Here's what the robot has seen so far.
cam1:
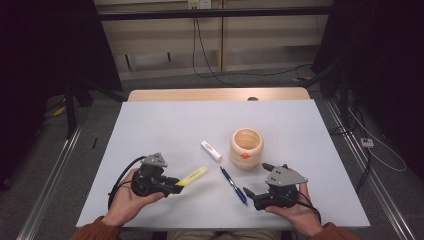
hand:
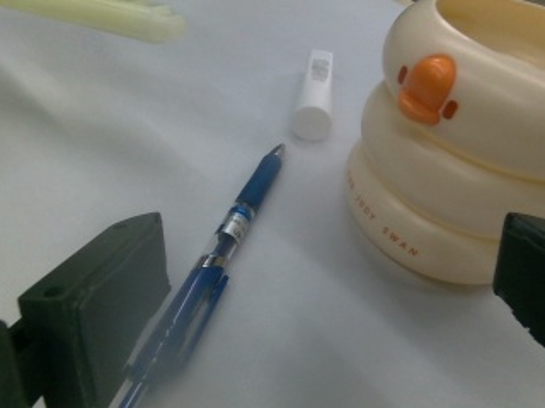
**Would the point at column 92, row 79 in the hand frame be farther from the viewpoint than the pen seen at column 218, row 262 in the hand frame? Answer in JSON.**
{"result": true}

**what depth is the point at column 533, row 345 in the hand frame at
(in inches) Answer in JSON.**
{"result_in": 5.9}

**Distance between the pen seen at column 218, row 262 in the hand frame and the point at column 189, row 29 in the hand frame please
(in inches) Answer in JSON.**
{"result_in": 9.6}

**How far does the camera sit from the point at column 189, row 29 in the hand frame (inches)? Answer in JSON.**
{"result_in": 12.5}

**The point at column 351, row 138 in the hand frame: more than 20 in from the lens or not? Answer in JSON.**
{"result": false}

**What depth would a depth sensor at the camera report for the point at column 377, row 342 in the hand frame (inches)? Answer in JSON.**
{"result_in": 5.7}

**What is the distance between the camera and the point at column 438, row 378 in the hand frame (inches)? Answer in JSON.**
{"result_in": 5.4}

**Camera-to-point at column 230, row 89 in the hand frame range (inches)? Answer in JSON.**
{"result_in": 10.3}

